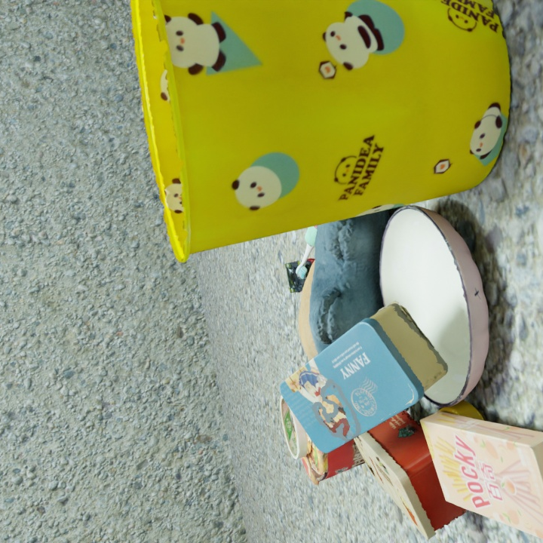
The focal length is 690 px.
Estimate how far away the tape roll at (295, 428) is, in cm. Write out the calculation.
Opposite edges: (281, 397), (298, 458)
True size ≈ 8.3 cm
Size in pixels = √((298 − 281)² + (458 − 397)²) = 63 px
Depth = focal length × true size / size in pixels = 690 × 8.3 / 63 = 90.9 cm
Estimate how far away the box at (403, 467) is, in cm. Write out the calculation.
Opposite edges: (381, 423), (442, 527)
True size ≈ 13.1 cm
Size in pixels = √((442 − 381)² + (527 − 423)²) = 121 px
Depth = focal length × true size / size in pixels = 690 × 13.1 / 121 = 74.7 cm
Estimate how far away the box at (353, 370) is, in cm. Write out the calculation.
Opposite edges: (304, 430), (426, 337)
True size ≈ 14.4 cm
Size in pixels = √((426 − 304)² + (430 − 337)²) = 153 px
Depth = focal length × true size / size in pixels = 690 × 14.4 / 153 = 64.9 cm
